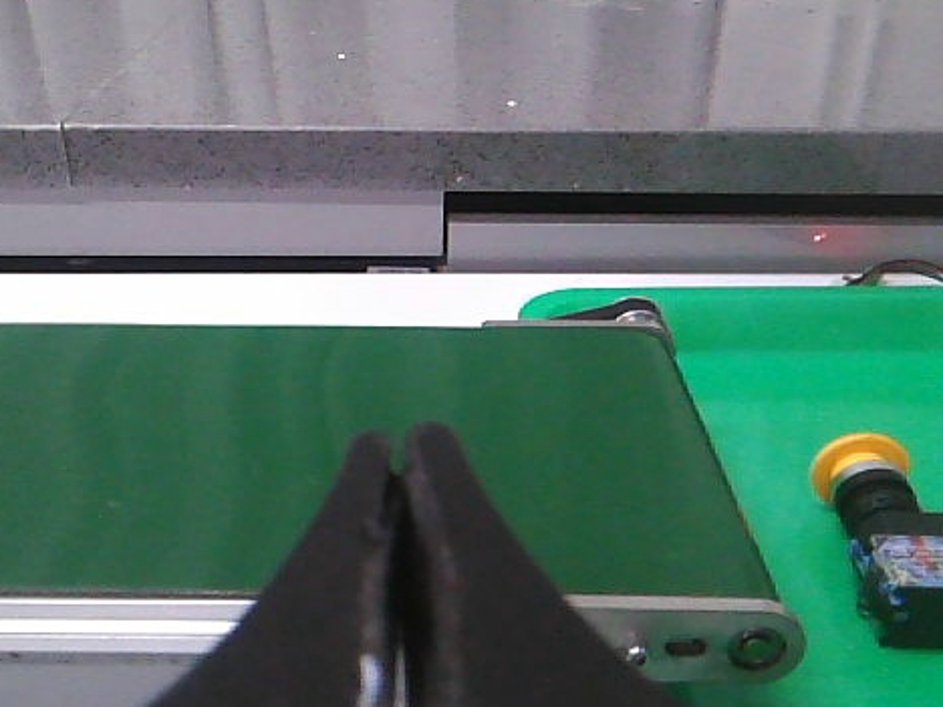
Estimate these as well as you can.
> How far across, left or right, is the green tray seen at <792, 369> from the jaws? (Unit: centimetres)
19.6cm to the right
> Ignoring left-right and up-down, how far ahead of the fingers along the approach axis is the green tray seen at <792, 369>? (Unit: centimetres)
About 35.7cm
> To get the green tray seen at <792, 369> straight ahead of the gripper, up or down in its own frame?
Down
